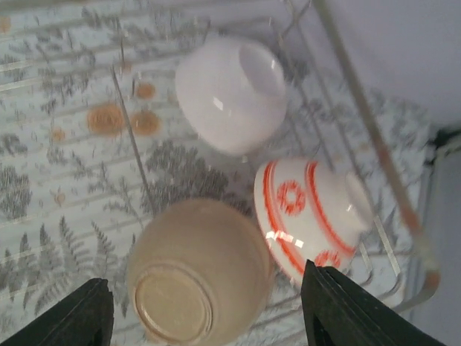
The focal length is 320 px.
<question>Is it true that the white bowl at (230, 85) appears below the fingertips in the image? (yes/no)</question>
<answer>No</answer>
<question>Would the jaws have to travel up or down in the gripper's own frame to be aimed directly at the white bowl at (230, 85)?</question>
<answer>Up</answer>
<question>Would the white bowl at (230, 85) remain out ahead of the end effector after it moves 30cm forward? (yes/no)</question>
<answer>No</answer>
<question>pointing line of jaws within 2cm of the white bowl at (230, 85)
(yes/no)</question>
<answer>No</answer>
